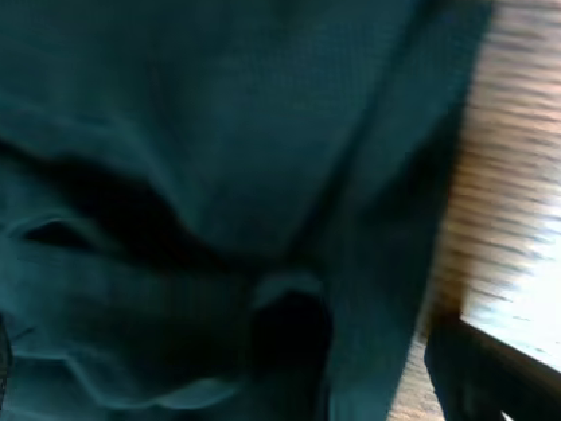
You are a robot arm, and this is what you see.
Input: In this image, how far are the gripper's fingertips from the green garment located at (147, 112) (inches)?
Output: 2.0 inches.
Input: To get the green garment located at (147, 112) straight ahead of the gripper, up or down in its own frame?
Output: Up.
